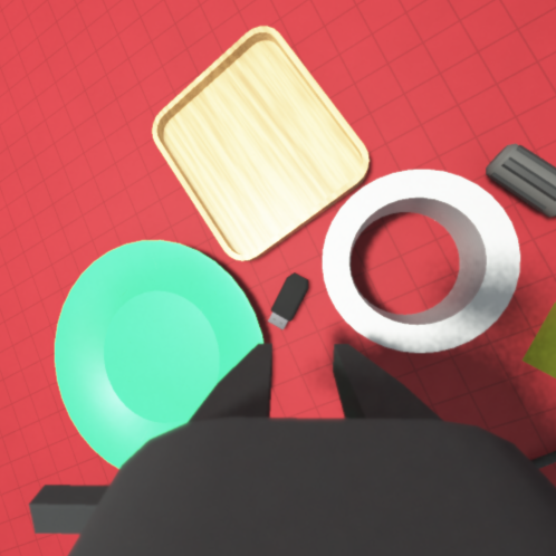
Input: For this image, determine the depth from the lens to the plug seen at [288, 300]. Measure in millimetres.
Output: 247
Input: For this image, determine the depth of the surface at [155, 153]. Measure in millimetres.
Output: 282
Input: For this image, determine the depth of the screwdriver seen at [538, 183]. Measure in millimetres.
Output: 192
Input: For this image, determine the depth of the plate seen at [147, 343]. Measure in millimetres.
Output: 282
